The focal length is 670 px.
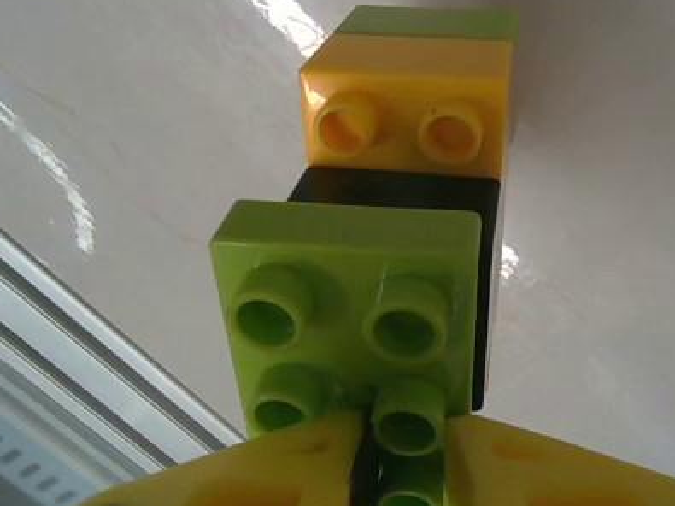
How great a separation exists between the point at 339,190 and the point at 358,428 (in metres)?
0.034

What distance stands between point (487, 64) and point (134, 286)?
0.183 meters

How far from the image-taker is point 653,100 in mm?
161

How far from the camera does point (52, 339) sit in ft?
0.920

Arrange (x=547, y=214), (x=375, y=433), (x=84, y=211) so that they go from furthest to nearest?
(x=84, y=211)
(x=547, y=214)
(x=375, y=433)

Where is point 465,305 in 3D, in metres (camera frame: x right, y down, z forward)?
(0.016, 0.006, 0.083)

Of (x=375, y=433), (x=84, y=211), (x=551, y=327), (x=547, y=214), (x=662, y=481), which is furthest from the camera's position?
(x=84, y=211)

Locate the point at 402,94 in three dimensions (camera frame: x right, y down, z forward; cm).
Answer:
(1.0, -2.3, 9.7)

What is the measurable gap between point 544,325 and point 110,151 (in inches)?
5.82

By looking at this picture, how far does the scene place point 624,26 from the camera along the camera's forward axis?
0.153 meters

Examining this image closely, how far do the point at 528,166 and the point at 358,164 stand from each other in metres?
0.093

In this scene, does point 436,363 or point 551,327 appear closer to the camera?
point 436,363

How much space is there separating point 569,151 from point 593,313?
0.057 meters

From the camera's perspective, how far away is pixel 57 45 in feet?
0.654

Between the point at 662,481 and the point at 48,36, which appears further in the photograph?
the point at 48,36

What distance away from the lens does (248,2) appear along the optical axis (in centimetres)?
17.5

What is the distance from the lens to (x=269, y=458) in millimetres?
78

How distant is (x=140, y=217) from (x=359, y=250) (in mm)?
163

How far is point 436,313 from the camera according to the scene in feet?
0.259

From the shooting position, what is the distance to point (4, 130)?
0.223m

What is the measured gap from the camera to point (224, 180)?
21.1cm

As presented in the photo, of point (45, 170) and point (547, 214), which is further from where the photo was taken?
point (45, 170)

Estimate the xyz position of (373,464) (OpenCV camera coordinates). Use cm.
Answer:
(0.5, 2.9, 9.4)
